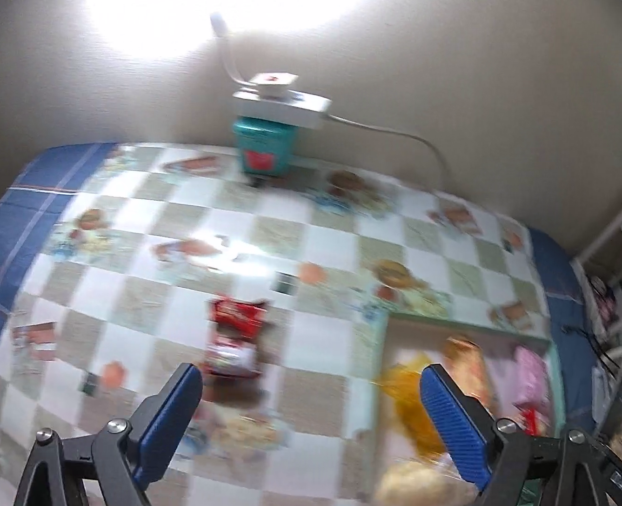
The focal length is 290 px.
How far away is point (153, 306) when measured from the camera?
0.267 metres

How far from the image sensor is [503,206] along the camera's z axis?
464 mm

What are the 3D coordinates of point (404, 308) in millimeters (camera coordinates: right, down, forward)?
(108, 63, 313)

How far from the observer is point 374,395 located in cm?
22.3

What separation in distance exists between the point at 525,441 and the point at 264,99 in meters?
0.389

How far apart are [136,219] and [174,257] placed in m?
0.095

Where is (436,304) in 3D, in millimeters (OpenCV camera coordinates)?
(154, 60, 323)

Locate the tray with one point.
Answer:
(387,344)

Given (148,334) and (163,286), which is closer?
(148,334)

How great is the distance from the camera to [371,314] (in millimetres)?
303

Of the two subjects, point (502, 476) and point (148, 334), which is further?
point (148, 334)

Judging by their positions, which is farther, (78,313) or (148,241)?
(148,241)

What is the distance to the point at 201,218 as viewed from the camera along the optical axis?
348mm

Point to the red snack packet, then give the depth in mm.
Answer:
[235,341], 238 mm

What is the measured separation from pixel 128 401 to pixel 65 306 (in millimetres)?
149

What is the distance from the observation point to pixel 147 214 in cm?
34.0

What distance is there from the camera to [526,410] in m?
0.215

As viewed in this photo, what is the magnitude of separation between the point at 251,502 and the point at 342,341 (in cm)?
18.3

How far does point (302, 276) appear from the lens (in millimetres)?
318
